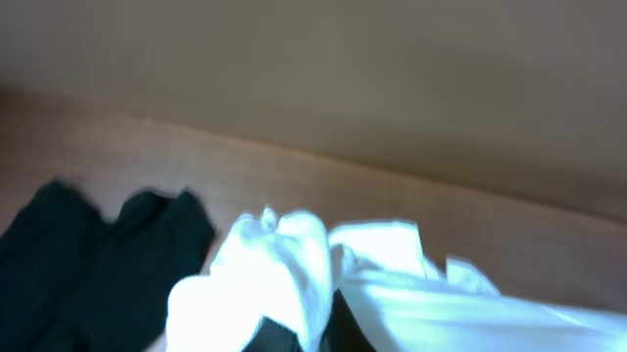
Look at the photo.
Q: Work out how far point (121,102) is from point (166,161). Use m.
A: 0.103m
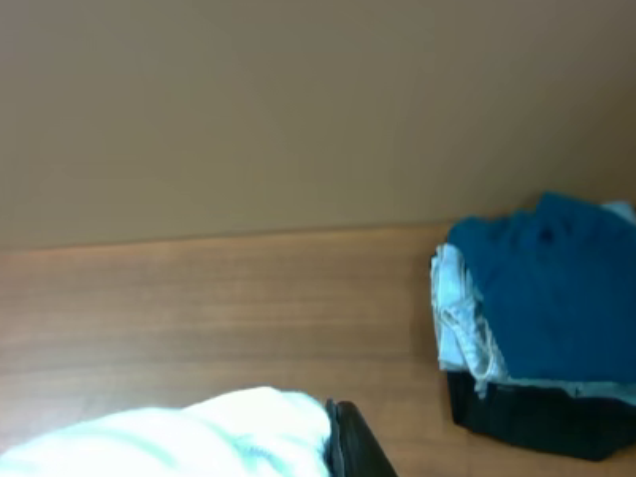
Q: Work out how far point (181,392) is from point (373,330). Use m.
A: 0.258m
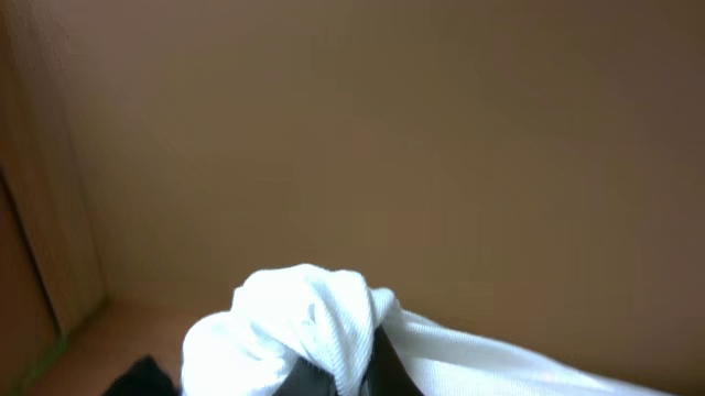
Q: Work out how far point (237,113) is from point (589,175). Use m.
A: 0.538m
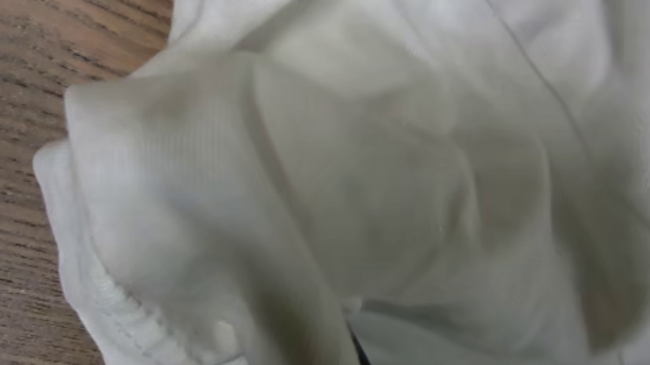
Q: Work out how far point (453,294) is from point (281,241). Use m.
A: 0.044m
